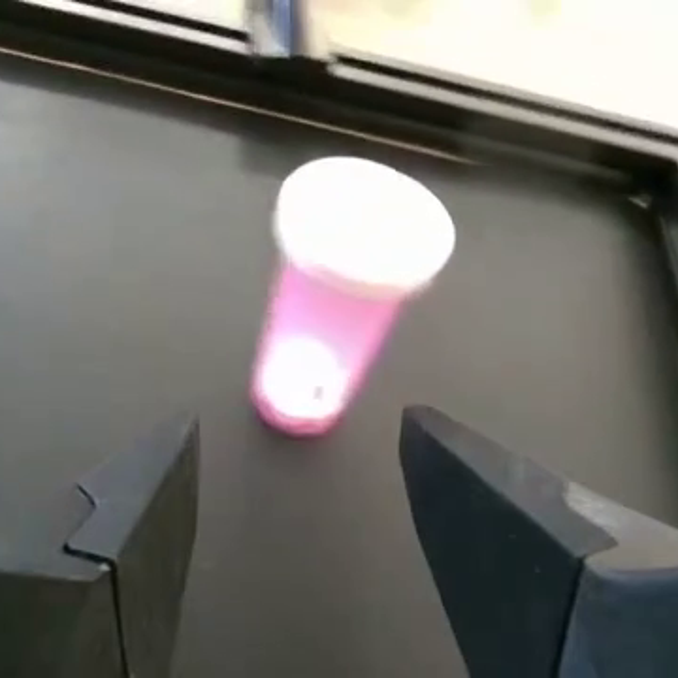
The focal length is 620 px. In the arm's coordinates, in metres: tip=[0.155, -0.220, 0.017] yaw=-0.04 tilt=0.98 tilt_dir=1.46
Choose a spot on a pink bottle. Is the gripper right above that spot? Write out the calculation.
Pink bottle: pixel (338, 294)
Going straight down, the gripper lands at: (291, 500)
Error right in the image ≈ 0.000 m
Error up in the image ≈ 0.014 m
Image right, in the arm's axes = (cos(yaw), sin(yaw)) = (cos(-0.04), sin(-0.04)) = (0.999, -0.040)
Image up, in the arm's axes = (-sin(yaw), cos(yaw)) = (0.040, 0.999)
Move = error right × image right + error up × image up = 0.000 × (0.999, -0.040) + 0.014 × (0.040, 0.999) = (0.001, 0.014) m
Goal = tip + move = (0.155, -0.220) + (0.001, 0.014) = (0.156, -0.206) m
Distance to move = √(0.001² + 0.014²) = 0.014 m
Lined up (within 0.02 m)? 0.014 < 0.02, so yes
